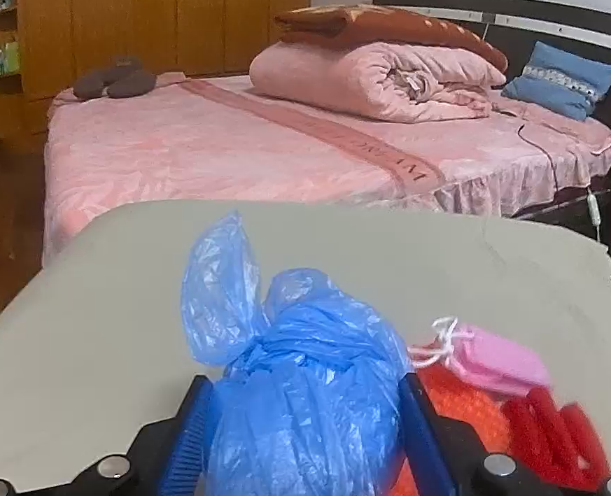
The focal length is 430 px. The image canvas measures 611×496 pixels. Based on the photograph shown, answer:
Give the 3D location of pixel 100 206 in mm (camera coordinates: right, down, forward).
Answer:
(-311, -67, 599)

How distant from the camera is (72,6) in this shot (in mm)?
2270

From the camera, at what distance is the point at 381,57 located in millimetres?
1065

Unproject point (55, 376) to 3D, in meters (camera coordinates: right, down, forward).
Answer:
(-0.161, 0.080, 0.233)

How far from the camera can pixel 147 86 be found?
5.214ft

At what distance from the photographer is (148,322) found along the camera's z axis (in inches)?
11.31

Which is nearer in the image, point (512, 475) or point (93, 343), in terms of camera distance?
point (512, 475)

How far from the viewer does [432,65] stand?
115.5 centimetres

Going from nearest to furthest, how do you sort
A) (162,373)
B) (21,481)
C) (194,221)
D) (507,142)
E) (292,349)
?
(292,349) < (21,481) < (162,373) < (194,221) < (507,142)

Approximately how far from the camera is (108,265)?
34.9cm

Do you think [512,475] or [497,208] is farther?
[497,208]

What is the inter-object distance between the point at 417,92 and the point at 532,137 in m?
0.415

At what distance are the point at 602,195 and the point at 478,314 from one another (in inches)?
56.26

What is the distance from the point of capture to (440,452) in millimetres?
77

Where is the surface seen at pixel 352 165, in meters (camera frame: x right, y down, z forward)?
(0.090, -0.160, 0.818)

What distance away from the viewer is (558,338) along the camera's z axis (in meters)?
0.287

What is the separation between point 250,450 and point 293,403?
1.6 cm

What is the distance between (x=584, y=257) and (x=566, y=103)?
1.385m

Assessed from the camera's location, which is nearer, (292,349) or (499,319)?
(292,349)

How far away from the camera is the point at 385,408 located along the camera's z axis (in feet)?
0.338

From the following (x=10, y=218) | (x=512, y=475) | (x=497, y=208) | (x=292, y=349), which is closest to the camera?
(x=512, y=475)

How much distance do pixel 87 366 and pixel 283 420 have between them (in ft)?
0.672

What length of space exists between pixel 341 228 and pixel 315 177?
1.139ft
